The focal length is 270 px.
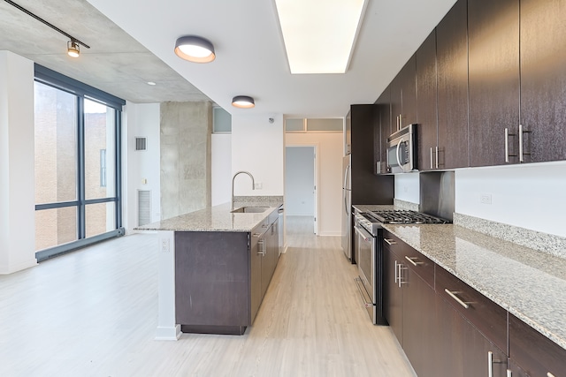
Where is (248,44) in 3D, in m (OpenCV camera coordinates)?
(-0.29, -1.19, 2.26)

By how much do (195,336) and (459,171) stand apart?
8.49 feet

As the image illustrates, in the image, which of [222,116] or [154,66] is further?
[222,116]

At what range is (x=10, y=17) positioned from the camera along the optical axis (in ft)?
9.98

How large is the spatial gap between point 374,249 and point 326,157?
3.99 metres

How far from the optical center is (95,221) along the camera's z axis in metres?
5.69

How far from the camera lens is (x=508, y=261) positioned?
125 cm

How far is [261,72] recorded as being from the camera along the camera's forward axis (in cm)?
286

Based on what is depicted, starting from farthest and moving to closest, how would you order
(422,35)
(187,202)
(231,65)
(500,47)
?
(187,202) → (231,65) → (422,35) → (500,47)

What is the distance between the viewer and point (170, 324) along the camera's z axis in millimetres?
2258

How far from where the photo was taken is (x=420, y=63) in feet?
7.45

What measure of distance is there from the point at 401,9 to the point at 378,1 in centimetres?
19

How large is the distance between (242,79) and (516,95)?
2482 millimetres

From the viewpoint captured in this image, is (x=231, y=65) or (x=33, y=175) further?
(x=33, y=175)

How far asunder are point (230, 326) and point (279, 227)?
7.07 feet

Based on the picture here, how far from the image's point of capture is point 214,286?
2248 millimetres

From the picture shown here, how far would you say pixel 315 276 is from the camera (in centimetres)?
365

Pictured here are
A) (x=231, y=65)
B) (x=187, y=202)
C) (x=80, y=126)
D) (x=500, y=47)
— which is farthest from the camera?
(x=187, y=202)

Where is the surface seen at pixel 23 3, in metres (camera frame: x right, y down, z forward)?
(-2.66, -1.89, 2.80)

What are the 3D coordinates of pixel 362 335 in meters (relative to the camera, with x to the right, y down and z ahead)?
(0.66, 1.22, 2.27)

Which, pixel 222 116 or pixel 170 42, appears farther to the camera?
pixel 222 116

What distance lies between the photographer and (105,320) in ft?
8.34

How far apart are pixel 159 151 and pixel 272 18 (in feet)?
17.6
